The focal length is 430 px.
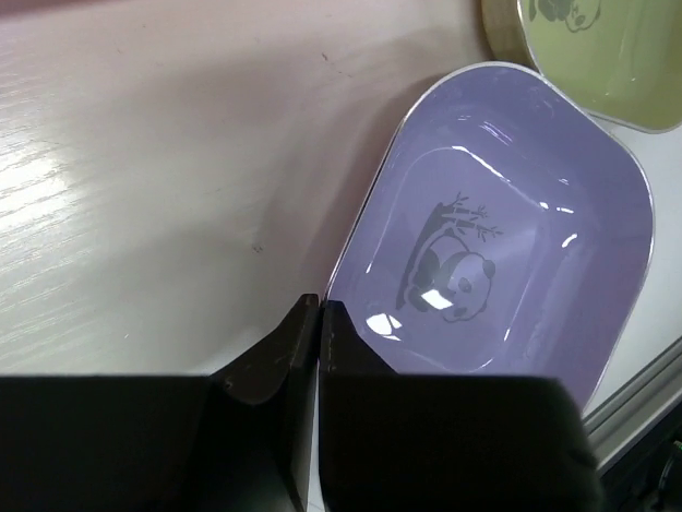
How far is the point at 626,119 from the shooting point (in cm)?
20.6

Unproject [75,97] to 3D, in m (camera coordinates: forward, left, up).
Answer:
(0.123, 0.077, 0.046)

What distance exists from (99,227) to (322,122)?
0.08 meters

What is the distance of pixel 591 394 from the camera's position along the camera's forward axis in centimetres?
19.6

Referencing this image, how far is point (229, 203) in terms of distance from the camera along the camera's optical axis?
0.15m

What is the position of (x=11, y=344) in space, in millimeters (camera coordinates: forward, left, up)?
(126, 99, -27)

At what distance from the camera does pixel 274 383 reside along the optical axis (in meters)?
0.07

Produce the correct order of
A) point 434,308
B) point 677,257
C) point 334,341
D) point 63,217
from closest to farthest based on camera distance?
point 334,341 < point 63,217 < point 434,308 < point 677,257

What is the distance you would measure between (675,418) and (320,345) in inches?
14.06

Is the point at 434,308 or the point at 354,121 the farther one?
the point at 434,308

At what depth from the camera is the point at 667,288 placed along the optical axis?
0.30 m

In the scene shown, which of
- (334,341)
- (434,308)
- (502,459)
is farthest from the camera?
(434,308)

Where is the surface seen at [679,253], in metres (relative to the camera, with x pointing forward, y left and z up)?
(0.295, -0.234, 0.002)

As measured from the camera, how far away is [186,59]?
5.29 inches

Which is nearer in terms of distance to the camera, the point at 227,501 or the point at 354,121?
the point at 227,501

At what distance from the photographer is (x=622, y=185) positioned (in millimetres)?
191

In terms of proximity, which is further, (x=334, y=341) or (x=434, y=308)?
(x=434, y=308)

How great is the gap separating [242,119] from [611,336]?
0.19m

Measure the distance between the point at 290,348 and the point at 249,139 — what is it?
83 millimetres

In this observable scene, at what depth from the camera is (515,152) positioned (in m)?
0.19

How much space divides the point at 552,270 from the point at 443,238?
0.07 m

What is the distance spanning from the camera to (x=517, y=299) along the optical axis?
0.22 m

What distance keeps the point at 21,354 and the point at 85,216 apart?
1.81 inches
